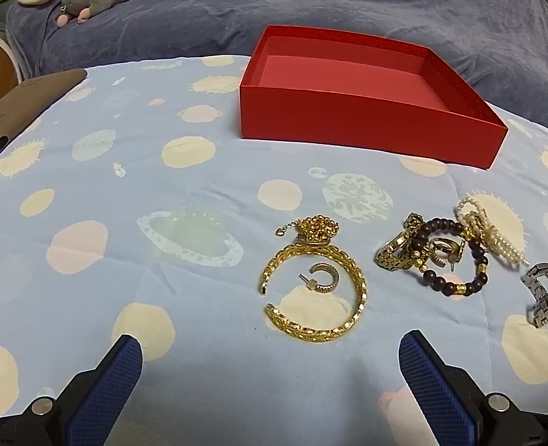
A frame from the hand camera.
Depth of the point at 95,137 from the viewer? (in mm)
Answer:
270 mm
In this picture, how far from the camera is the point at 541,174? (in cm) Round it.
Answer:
27 cm
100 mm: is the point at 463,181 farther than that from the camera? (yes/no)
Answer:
yes
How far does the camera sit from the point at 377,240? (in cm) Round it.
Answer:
19 cm
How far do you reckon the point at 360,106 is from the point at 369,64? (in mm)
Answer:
245 mm
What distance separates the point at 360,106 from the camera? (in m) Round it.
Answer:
0.23 m
